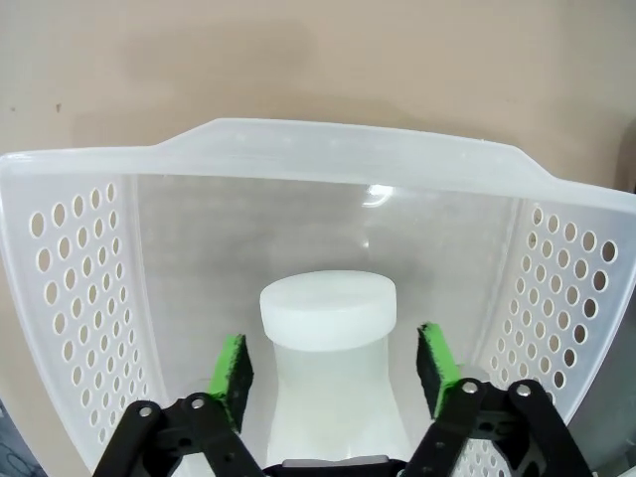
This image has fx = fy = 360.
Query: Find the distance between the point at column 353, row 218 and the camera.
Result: around 155 mm
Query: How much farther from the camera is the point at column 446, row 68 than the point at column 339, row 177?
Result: around 58 mm
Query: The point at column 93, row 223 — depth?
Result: around 120 mm
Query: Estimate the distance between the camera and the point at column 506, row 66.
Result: around 133 mm
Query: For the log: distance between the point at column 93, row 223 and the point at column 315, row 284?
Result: around 89 mm
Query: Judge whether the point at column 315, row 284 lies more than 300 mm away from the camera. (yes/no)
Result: no
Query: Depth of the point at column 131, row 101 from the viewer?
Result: around 131 mm
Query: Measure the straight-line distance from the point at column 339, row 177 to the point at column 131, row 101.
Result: around 110 mm
